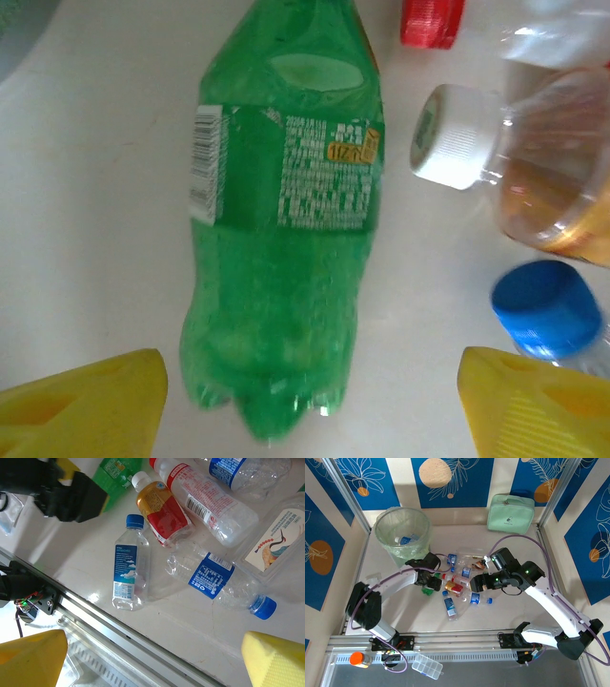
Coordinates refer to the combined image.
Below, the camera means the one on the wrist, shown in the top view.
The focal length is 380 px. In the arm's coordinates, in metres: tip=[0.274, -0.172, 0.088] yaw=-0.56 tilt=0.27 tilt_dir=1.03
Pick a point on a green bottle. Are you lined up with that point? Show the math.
Green bottle: at (287, 238)
Going straight down, the gripper lands at: (311, 337)
Gap right in the picture: about -0.007 m
Gap up in the picture: about 0.031 m
Picture right, in the arm's axes = (cos(yaw), sin(yaw)) = (cos(-0.56), sin(-0.56)) = (0.847, -0.531)
Picture up, in the arm's axes = (-sin(yaw), cos(yaw)) = (0.531, 0.847)
Move = gap right * picture right + gap up * picture up = -0.007 * (0.847, -0.531) + 0.031 * (0.531, 0.847) = (0.011, 0.030) m
New position = tip + move = (0.274, -0.172) + (0.011, 0.030) = (0.285, -0.142) m
Distance to move = sqrt(0.011^2 + 0.030^2) = 0.032 m
Lined up (within 0.02 m)? 0.032 >= 0.02, so no
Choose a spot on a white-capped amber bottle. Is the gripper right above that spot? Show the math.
White-capped amber bottle: at (562, 181)
Going straight down, the gripper lands at: (311, 337)
Gap right in the picture: about 0.070 m
Gap up in the picture: about 0.044 m
Picture right, in the arm's axes = (cos(yaw), sin(yaw)) = (cos(-0.56), sin(-0.56)) = (0.847, -0.531)
Picture up, in the arm's axes = (-sin(yaw), cos(yaw)) = (0.531, 0.847)
Move = gap right * picture right + gap up * picture up = 0.070 * (0.847, -0.531) + 0.044 * (0.531, 0.847) = (0.083, 0.000) m
New position = tip + move = (0.274, -0.172) + (0.083, 0.000) = (0.357, -0.172) m
Distance to move = sqrt(0.083^2 + 0.000^2) = 0.083 m
Lined up (within 0.02 m)? 0.083 >= 0.02, so no
